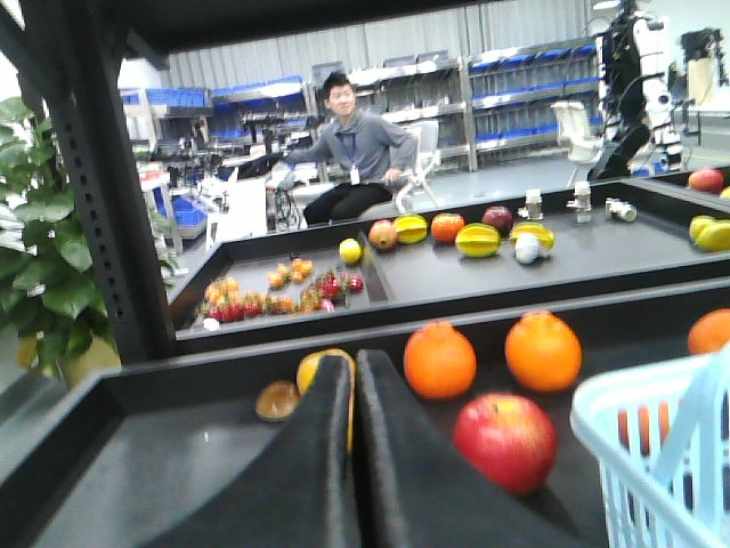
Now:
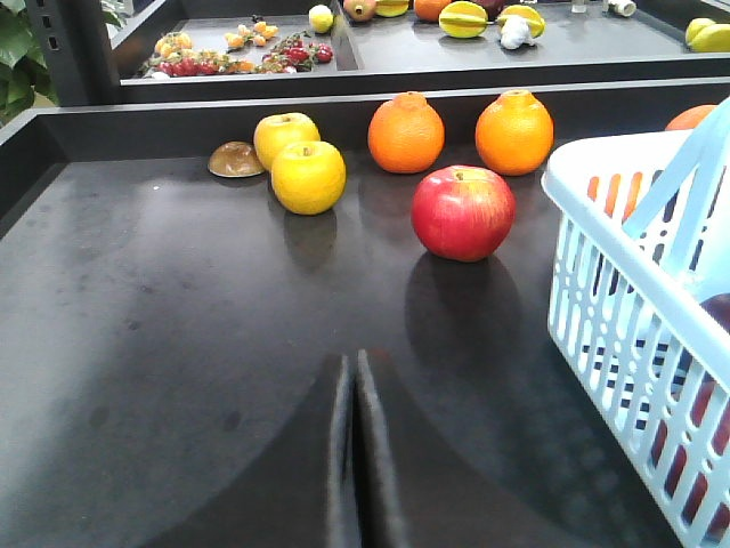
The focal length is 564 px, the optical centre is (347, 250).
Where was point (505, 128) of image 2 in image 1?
[533, 350]
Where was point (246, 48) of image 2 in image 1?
[286, 286]
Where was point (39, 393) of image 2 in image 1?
out of view
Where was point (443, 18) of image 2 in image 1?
[459, 242]
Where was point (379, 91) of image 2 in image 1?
[409, 320]
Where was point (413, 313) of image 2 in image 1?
out of view
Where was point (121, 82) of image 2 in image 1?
[176, 336]
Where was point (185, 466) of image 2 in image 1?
out of view
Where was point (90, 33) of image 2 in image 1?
[151, 300]
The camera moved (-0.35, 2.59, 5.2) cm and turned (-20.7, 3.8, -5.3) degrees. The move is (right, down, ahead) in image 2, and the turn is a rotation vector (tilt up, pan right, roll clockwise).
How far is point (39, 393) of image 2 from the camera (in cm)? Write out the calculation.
Same point in image 1: out of view, so can't triangulate
Depth by eye ≈ 41.4 cm
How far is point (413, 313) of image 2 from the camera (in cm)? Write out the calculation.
Same point in image 1: out of view, so can't triangulate
Depth by eye ≈ 47.7 cm
